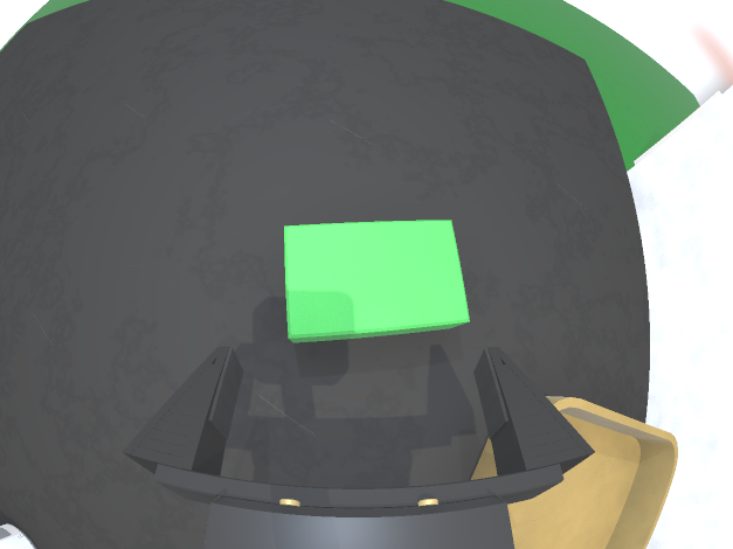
Could you estimate how far the tray located at (596, 487) is from the camera?
about 5.8 inches

How far from the camera would you say the surface at (607, 338) is?
about 7.1 inches

Can you tell how far the block located at (372, 279) is from the camera?
about 5.6 inches

What depth does the camera see the surface at (80, 470) at?
about 4.5 inches

What is the depth value of the surface at (426, 454)?
about 5.8 inches

Find the depth of the surface at (427, 49).
about 9.3 inches

Is the surface at (512, 240) more than 5 inches from where the picture was taken?
yes

